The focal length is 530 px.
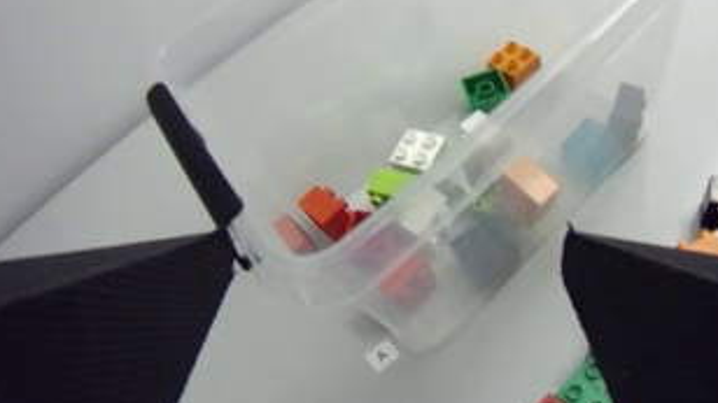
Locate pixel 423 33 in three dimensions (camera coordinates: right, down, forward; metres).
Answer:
(0.045, -0.118, 0.356)

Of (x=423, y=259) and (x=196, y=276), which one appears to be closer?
(x=196, y=276)

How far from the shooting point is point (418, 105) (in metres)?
0.391

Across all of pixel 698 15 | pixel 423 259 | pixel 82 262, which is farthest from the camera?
pixel 698 15

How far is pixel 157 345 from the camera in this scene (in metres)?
0.078

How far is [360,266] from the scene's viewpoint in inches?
6.58

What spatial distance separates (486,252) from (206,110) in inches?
6.88

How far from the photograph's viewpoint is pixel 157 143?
0.515 metres

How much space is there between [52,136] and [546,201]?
496mm

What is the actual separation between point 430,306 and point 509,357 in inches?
2.96

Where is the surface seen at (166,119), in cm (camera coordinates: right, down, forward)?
(-8.7, -3.4, 22.5)

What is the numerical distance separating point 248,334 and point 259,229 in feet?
0.659

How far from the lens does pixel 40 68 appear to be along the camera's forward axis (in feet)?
1.494

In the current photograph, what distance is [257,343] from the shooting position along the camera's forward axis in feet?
1.175

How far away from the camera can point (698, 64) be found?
353 mm

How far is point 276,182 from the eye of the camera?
351mm

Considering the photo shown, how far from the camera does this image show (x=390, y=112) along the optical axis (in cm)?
37.9

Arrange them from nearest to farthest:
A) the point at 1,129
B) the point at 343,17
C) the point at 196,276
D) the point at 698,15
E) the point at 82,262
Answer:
the point at 82,262
the point at 196,276
the point at 343,17
the point at 698,15
the point at 1,129

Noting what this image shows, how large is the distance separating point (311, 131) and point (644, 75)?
213 mm

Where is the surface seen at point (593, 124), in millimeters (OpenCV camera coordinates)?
(121, -37, 252)

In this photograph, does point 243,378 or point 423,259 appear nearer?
point 423,259

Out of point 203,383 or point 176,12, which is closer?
point 203,383

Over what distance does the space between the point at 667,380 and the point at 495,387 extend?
0.241 meters
